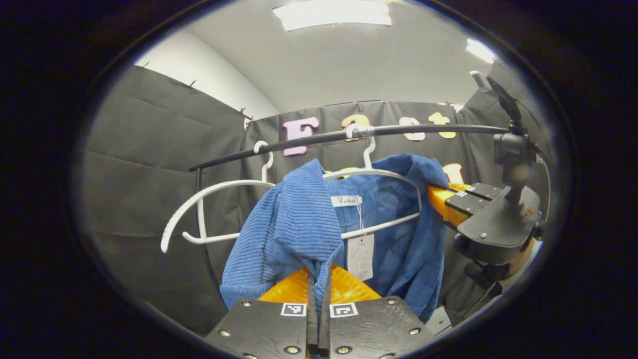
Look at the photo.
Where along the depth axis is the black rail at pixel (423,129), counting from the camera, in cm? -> 22.3
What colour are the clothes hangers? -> The clothes hangers are white.
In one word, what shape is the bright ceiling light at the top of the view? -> Rectangular
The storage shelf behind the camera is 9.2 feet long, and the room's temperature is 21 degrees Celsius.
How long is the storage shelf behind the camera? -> The storage shelf behind the camera is 9.2 feet long.
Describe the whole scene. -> A robot gripper is holding part of a piece of ribbed clothing near a rail with hangers on it, while a second gripper is at the right side of the garment. Dark fabric hangs behind the rail, with colourful letters on it. The view is rounded, with black all around the edges.
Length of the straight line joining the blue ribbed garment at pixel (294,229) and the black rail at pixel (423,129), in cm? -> 27.4
